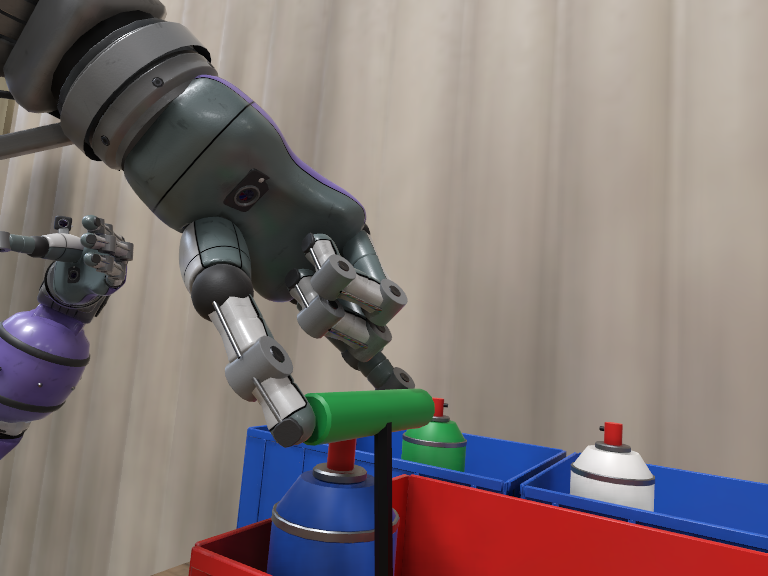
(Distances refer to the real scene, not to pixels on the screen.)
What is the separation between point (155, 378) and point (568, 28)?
1.342 metres

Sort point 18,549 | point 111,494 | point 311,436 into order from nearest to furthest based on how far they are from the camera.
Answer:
1. point 311,436
2. point 111,494
3. point 18,549

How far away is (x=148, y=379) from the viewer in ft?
4.970

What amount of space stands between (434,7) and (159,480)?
4.543ft

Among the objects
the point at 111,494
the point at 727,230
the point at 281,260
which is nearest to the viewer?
the point at 281,260

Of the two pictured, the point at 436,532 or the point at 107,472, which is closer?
the point at 436,532

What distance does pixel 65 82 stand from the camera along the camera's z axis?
193 mm

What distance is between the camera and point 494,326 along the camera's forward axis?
1013 mm

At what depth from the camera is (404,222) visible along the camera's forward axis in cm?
114.8

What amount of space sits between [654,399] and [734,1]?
67.0 cm

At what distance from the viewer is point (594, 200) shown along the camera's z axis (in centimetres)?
95.0

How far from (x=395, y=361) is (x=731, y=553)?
815 mm

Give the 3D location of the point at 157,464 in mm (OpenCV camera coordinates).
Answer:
(-619, 482, 1451)

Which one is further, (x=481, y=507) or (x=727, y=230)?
(x=727, y=230)

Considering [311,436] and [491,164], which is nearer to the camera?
[311,436]

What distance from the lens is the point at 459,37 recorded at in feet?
3.785

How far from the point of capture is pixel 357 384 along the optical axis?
116.6cm

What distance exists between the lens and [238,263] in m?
0.204

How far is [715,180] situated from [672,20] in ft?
1.015

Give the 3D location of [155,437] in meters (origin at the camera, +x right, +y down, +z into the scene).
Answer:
(-0.630, 0.412, 1.465)

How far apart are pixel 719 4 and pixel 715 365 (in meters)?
0.601

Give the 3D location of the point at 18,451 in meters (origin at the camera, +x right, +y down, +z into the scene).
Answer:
(-1.248, 0.558, 1.815)

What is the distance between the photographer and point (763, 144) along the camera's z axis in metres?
0.830
